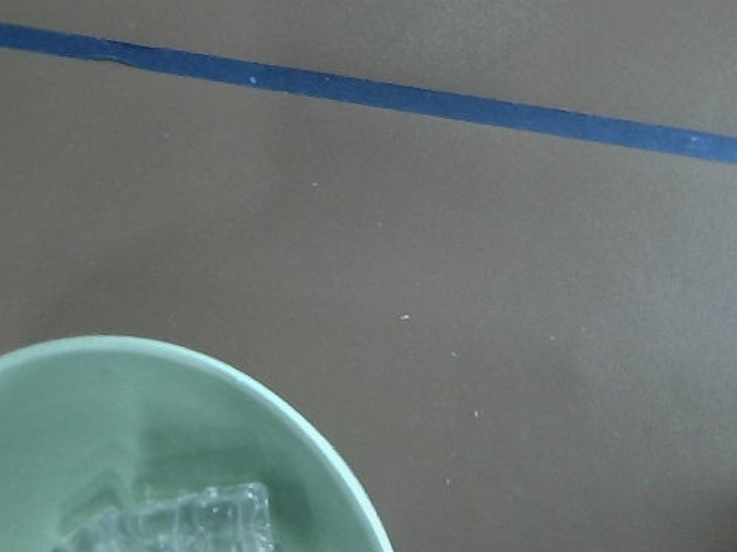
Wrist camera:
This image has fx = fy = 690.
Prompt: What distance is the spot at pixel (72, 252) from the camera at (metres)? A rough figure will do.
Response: 0.25 meters

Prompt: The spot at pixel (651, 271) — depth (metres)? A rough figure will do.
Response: 0.25 meters

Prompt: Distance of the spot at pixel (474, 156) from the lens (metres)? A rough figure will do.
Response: 0.26 meters

